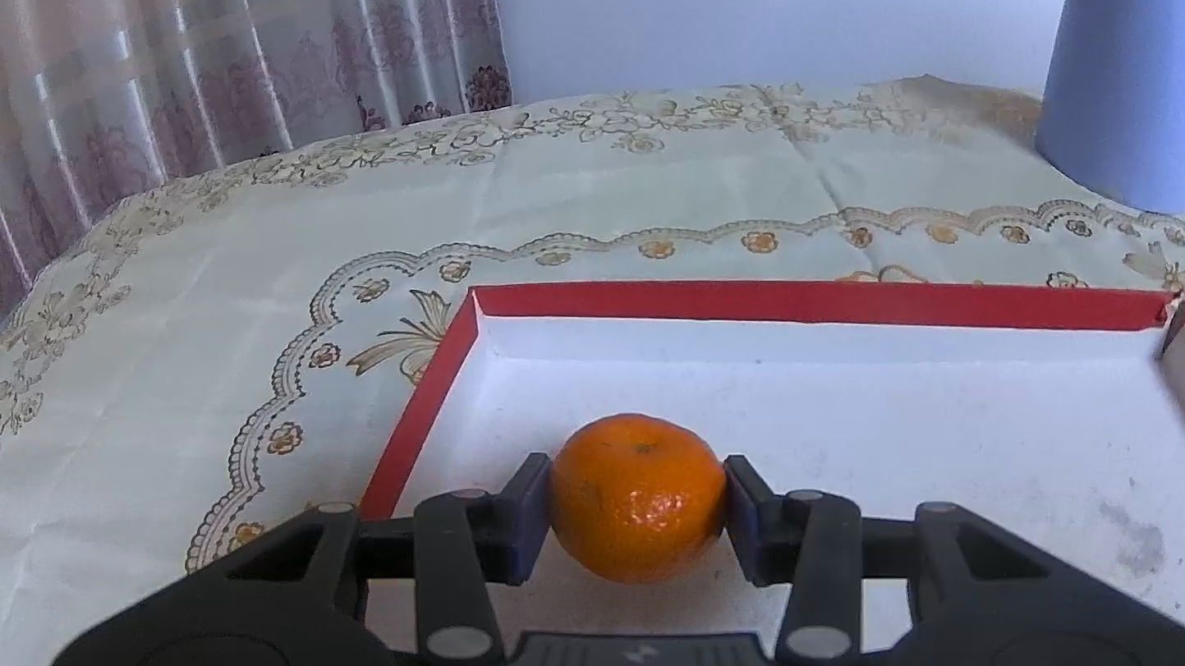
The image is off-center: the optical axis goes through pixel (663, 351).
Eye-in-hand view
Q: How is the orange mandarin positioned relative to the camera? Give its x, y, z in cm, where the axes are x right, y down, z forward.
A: [-0.1, 3.7, 12.3]
